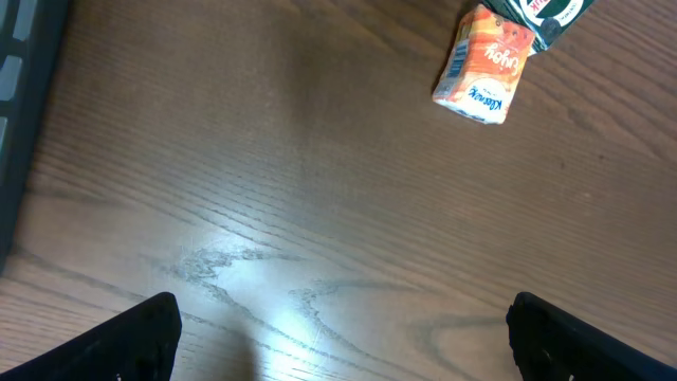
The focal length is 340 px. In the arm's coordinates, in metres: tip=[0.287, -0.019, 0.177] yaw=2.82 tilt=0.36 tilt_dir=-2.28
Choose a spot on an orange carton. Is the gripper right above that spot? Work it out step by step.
Orange carton: at (490, 52)
Spot straight below the gripper: (305, 205)
Error right in the picture ≈ 0.132 m
Error up in the picture ≈ 0.117 m
Picture right, in the arm's axes = (cos(yaw), sin(yaw)) = (cos(2.82), sin(2.82)) = (-0.949, 0.316)
Picture up, in the arm's axes = (-sin(yaw), cos(yaw)) = (-0.316, -0.949)
Move = error right · picture right + error up · picture up = 0.132 · (-0.949, 0.316) + 0.117 · (-0.316, -0.949) = (-0.162, -0.069) m
Target = tip + move = (0.287, -0.019) + (-0.162, -0.069) = (0.125, -0.088) m
Distance to move = √((-0.162)² + (-0.069)²) = 0.176 m
Lined up (within 0.02 m)? 0.176 ≥ 0.02, so no
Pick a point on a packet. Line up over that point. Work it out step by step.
Packet: at (548, 16)
Spot straight below the gripper: (305, 205)
Error right in the picture ≈ 0.179 m
Error up in the picture ≈ 0.146 m
Picture right, in the arm's axes = (cos(yaw), sin(yaw)) = (cos(2.82), sin(2.82)) = (-0.949, 0.316)
Picture up, in the arm's axes = (-sin(yaw), cos(yaw)) = (-0.316, -0.949)
Move = error right · picture right + error up · picture up = 0.179 · (-0.949, 0.316) + 0.146 · (-0.316, -0.949) = (-0.216, -0.082) m
Target = tip + move = (0.287, -0.019) + (-0.216, -0.082) = (0.071, -0.101) m
Distance to move = √((-0.216)² + (-0.082)²) = 0.231 m
Lined up already (within 0.02 m)? 0.231 ≥ 0.02, so no
